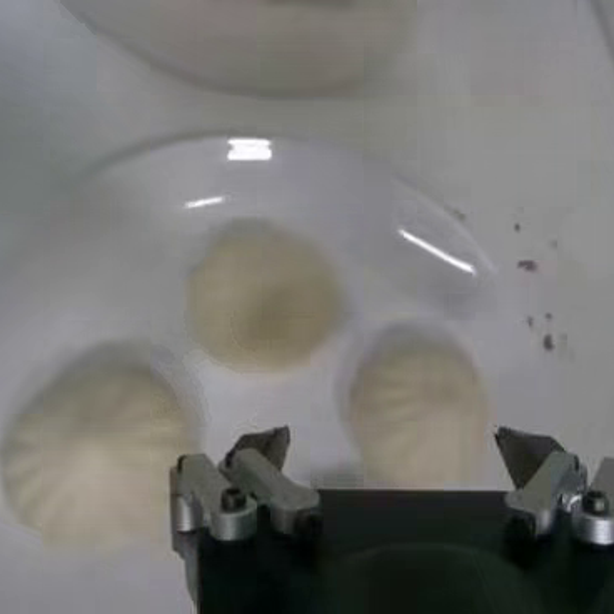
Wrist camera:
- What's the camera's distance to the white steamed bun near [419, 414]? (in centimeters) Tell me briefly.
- Roughly 32.8 cm from the viewpoint.
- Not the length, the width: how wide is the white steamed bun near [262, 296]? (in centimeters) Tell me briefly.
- Something like 8.1 cm.
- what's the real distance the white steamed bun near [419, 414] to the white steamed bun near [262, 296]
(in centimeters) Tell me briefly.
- ~11.6 cm
